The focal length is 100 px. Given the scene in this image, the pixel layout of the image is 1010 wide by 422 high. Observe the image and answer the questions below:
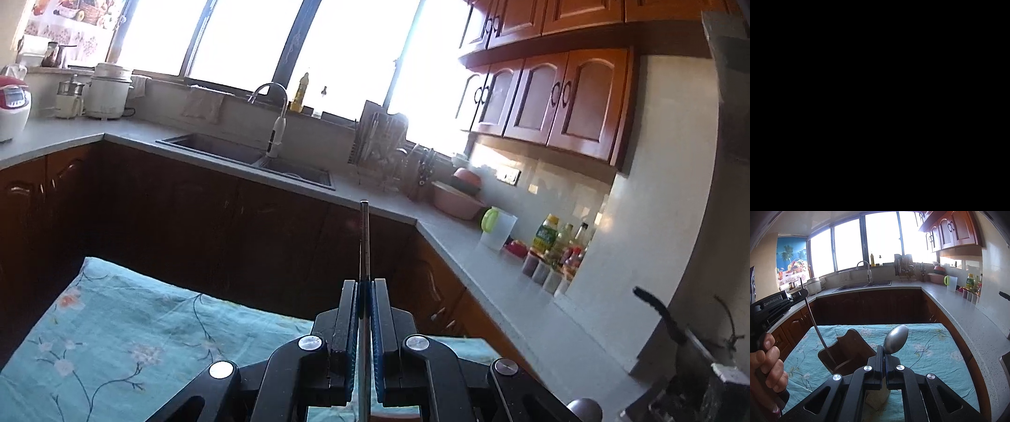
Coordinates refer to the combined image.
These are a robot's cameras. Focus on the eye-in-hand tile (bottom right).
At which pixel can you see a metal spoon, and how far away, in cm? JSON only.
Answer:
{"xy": [896, 339], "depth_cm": 9.9}

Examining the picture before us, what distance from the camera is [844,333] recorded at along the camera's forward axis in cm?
47.1

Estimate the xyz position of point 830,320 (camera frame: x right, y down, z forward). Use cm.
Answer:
(-78.3, -3.0, 138.8)

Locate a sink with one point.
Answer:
(866, 285)

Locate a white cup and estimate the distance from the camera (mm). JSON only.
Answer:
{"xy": [951, 283], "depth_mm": 802}

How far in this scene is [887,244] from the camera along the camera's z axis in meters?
1.356

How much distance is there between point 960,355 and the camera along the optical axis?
0.907 feet

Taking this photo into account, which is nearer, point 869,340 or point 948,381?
point 948,381

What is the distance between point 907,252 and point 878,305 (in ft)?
3.726

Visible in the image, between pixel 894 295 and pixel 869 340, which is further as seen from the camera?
pixel 894 295

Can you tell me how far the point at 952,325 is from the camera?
1.354 feet

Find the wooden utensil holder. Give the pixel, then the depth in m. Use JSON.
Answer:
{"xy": [849, 353], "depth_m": 0.200}

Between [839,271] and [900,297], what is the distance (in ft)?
4.560

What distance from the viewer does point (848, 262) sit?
62.76 inches

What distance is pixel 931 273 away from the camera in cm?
120.9

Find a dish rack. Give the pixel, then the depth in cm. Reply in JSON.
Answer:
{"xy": [904, 268], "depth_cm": 122.8}

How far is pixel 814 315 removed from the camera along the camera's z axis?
120.6cm

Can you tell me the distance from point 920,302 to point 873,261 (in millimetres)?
1007

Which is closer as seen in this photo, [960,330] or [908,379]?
[908,379]

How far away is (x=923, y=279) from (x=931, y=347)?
1.243 m

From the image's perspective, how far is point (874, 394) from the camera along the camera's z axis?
0.133m

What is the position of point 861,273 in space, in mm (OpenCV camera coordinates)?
(-336, -805, 1498)

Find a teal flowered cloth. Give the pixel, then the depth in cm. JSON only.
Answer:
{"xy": [928, 350], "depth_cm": 32.7}
